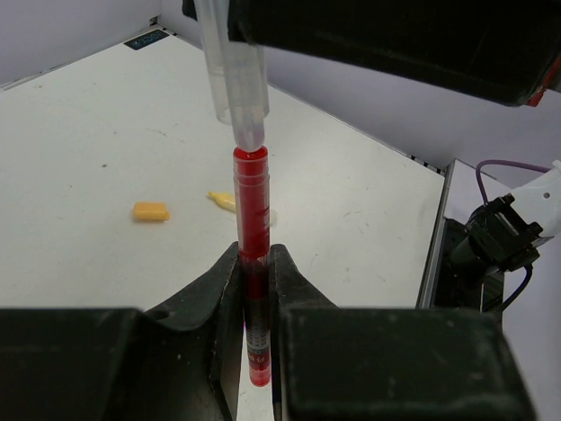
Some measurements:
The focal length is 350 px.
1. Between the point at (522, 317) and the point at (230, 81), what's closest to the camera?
point at (230, 81)
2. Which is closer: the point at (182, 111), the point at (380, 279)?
point at (380, 279)
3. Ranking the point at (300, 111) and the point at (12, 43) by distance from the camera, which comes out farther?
point at (300, 111)
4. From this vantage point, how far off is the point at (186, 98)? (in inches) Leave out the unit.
25.3
